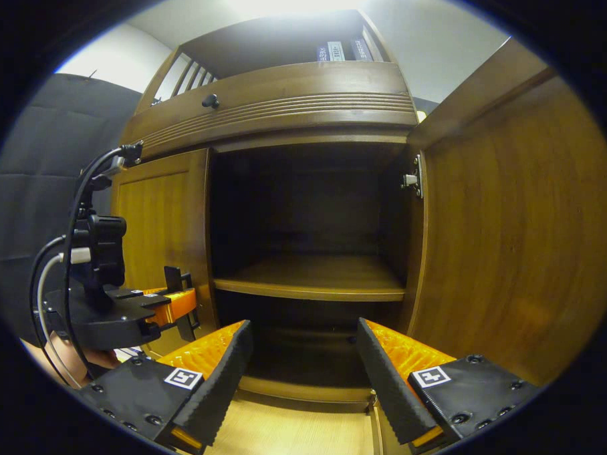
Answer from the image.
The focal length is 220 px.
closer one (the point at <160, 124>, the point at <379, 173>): The point at <160, 124>
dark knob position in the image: <211, 100>
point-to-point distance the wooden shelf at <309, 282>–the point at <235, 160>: 25.4 cm
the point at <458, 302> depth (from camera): 12.7 cm
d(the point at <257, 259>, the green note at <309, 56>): Not in the image
